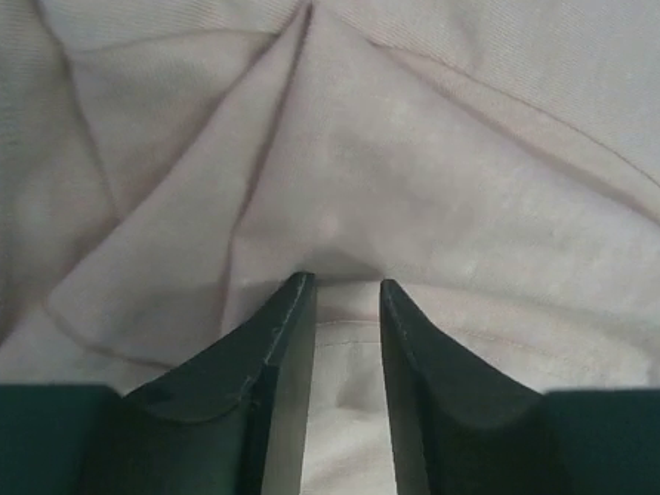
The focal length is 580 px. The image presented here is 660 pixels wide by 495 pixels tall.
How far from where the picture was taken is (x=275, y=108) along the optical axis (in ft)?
0.415

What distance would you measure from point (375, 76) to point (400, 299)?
0.162ft

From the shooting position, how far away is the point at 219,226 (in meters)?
0.135

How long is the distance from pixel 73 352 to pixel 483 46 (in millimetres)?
123

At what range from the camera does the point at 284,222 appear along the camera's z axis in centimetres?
13.8

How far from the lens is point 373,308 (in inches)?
6.45

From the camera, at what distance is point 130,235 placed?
129 millimetres

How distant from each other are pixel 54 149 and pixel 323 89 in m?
0.057

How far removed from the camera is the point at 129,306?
0.138 meters

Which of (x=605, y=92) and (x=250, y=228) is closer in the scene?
(x=250, y=228)

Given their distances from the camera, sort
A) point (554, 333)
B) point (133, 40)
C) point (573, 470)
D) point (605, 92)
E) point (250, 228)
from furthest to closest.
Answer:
point (554, 333) → point (605, 92) → point (250, 228) → point (133, 40) → point (573, 470)

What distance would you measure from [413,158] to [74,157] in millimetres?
74

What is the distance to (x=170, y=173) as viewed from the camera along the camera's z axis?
0.126 m

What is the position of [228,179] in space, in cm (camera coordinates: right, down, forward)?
(-2.3, -1.5, 13.1)

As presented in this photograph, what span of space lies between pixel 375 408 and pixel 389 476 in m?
0.036

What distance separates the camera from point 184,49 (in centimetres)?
11.5

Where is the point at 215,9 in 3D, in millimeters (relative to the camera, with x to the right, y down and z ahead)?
(-23, -48, 114)

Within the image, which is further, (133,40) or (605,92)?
(605,92)

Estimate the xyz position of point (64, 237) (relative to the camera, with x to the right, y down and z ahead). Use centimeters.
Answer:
(-5.8, -0.2, 12.8)

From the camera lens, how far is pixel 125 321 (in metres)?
0.140

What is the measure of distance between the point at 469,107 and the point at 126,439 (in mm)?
127

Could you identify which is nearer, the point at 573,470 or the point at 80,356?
the point at 573,470

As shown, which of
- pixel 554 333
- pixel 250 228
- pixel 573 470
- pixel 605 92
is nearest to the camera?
pixel 573 470
